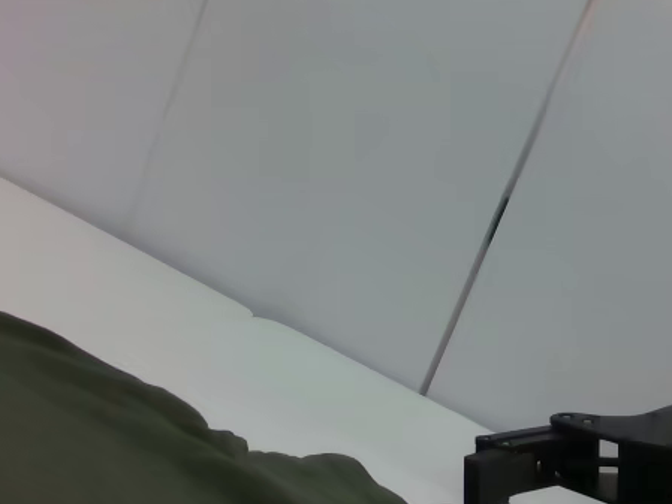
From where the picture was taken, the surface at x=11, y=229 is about 86.3cm away.
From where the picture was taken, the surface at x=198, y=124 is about 98.6cm away.
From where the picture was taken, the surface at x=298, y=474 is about 54.7cm away.
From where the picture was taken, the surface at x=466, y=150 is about 86.6cm away.
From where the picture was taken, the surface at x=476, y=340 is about 86.2cm away.
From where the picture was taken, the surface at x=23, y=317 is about 64.4cm away.
